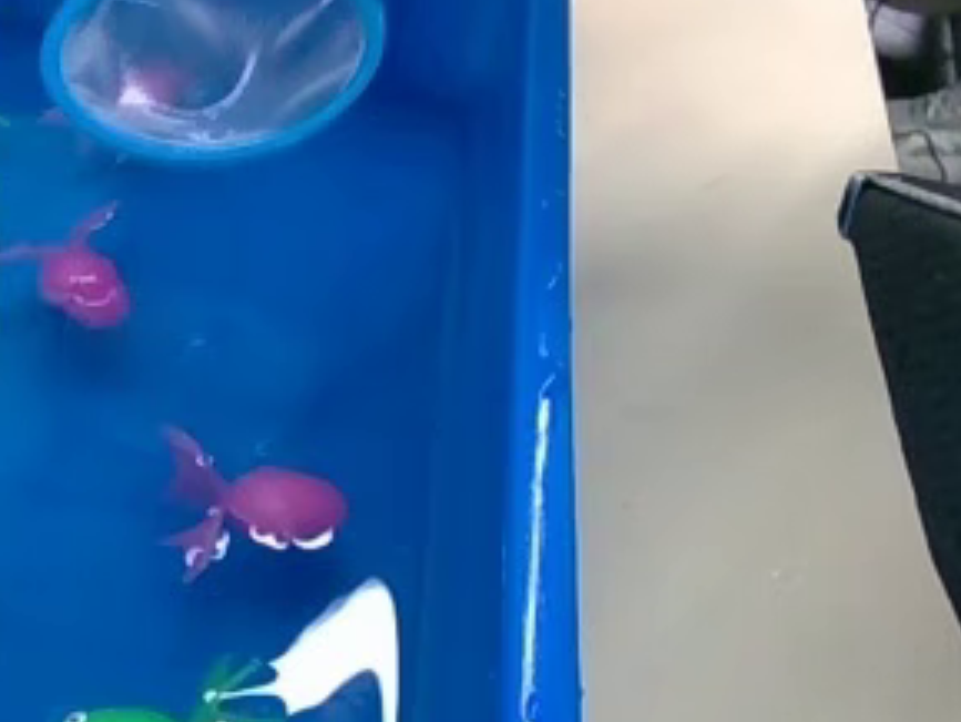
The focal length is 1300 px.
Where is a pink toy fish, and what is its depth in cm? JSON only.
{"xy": [287, 510], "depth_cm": 24.4}
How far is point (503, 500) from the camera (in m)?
0.191
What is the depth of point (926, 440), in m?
0.088
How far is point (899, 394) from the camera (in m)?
0.092
